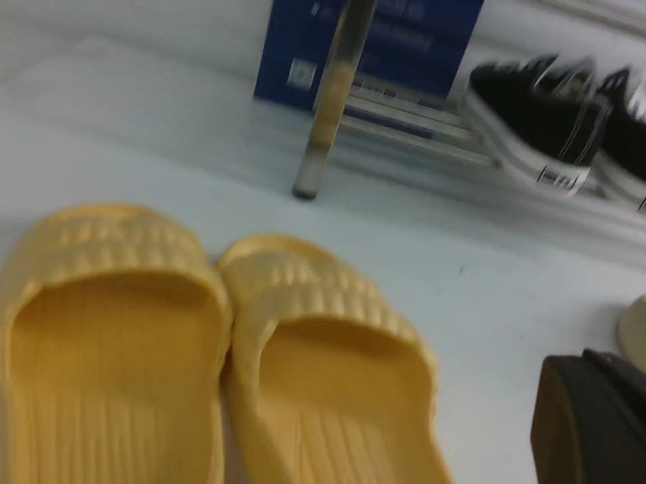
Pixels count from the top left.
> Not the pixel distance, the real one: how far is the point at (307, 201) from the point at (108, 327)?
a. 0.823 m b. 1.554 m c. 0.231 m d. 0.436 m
c. 0.231 m
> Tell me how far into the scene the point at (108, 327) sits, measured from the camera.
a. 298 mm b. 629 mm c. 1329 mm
a. 298 mm
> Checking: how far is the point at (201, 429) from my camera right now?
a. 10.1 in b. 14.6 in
a. 10.1 in
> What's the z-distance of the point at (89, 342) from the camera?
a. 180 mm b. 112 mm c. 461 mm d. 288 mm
d. 288 mm
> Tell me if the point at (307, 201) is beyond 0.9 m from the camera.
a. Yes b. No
b. No
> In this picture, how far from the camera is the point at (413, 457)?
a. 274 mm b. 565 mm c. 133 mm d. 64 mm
a. 274 mm
